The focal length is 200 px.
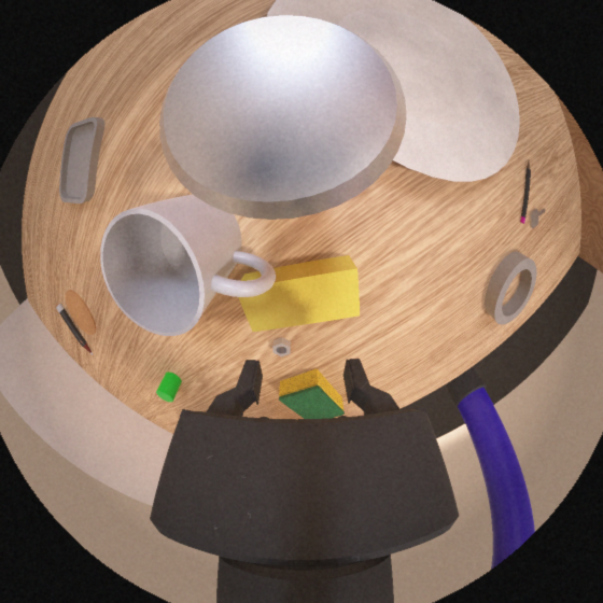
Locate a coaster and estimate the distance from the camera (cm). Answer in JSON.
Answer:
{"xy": [80, 312], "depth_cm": 21.1}

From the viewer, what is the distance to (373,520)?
0.035 m

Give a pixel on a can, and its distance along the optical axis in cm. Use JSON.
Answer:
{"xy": [282, 117], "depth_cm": 2.5}

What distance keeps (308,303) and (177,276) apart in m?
0.132

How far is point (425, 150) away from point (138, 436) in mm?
829

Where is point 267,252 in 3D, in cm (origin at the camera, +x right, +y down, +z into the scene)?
(-3.0, -4.3, 17.6)

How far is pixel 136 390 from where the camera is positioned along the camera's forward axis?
33.2 centimetres

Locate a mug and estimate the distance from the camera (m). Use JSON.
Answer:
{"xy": [166, 268], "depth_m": 0.168}

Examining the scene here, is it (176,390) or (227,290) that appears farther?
(176,390)

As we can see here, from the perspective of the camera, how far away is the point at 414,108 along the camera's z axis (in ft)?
0.317

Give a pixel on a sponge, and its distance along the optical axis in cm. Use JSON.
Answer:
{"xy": [311, 396], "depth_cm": 24.0}

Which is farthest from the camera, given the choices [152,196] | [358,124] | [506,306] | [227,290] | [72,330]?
[72,330]

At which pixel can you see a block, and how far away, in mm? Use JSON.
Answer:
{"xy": [305, 294], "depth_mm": 163}

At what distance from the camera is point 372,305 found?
206 millimetres

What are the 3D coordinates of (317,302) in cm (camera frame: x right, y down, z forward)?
(1.3, 0.0, 16.7)

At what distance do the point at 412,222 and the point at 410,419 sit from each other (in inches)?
6.36

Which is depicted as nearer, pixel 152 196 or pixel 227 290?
pixel 227 290

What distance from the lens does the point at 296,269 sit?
170 millimetres

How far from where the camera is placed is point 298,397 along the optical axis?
241mm

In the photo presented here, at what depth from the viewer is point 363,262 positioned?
0.180 m

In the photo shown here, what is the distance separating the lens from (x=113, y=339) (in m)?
0.245

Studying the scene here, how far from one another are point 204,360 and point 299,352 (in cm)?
13.6

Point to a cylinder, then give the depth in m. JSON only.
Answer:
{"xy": [169, 387], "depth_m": 0.254}
